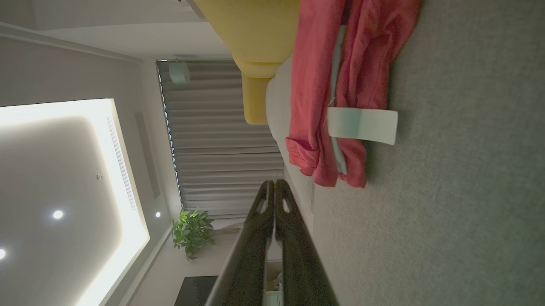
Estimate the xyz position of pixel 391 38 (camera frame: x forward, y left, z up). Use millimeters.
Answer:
(146, -85, 94)

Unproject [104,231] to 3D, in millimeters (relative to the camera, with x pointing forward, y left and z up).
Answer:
(2621, 2147, -792)

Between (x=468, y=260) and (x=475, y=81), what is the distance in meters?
0.096

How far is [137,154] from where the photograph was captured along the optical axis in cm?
321.9

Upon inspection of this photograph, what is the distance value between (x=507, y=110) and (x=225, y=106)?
146.18 inches

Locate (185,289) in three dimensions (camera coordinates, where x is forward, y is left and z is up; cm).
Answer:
(271.3, 114.0, -156.4)

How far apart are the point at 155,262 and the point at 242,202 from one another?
1.758m

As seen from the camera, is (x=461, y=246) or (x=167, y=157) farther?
(x=167, y=157)

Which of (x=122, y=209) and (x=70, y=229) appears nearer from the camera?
(x=70, y=229)

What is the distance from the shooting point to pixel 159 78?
3.311 meters

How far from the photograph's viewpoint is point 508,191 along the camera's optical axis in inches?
3.60

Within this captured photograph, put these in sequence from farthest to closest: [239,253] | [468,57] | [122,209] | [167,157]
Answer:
1. [167,157]
2. [122,209]
3. [468,57]
4. [239,253]

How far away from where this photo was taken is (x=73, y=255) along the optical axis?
2150 millimetres

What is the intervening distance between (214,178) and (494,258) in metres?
4.067

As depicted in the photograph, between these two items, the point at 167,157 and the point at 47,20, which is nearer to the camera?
the point at 47,20

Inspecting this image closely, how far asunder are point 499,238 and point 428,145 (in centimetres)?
6.2

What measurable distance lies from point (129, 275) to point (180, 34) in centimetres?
310.7

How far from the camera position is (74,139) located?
2.200 meters

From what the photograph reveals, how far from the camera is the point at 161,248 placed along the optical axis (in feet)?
11.605

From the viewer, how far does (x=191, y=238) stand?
10.855 feet

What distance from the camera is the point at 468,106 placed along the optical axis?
10.7cm

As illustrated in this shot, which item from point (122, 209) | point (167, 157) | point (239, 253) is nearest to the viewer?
point (239, 253)

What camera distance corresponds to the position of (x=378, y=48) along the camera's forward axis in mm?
154
